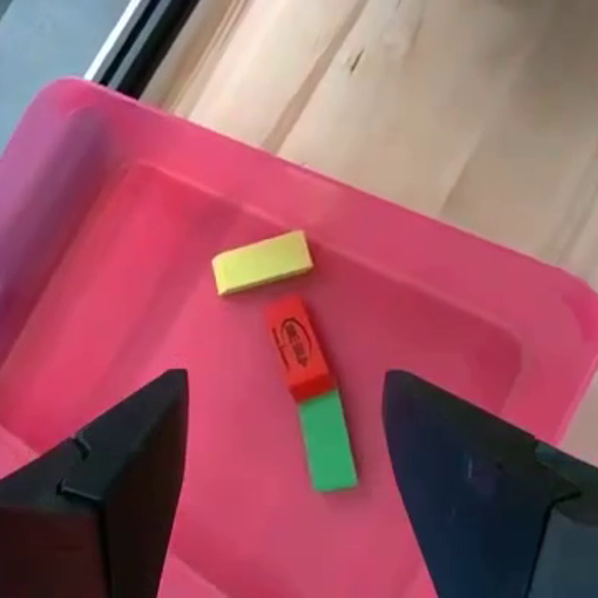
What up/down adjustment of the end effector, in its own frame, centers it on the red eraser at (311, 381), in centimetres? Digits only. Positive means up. -5.9
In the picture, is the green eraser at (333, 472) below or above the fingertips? below
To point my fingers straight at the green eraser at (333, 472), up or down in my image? down
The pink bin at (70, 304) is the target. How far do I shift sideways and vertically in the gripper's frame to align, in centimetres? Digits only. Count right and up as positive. (-10.9, -4.8)
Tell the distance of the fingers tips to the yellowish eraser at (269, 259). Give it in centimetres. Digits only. 16.1
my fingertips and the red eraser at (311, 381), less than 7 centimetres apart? no
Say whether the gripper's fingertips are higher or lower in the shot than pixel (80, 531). higher
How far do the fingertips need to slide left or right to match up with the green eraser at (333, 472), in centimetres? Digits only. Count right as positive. 2.8
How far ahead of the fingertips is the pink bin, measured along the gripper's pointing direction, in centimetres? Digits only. 18.6
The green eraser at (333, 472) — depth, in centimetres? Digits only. 23.6
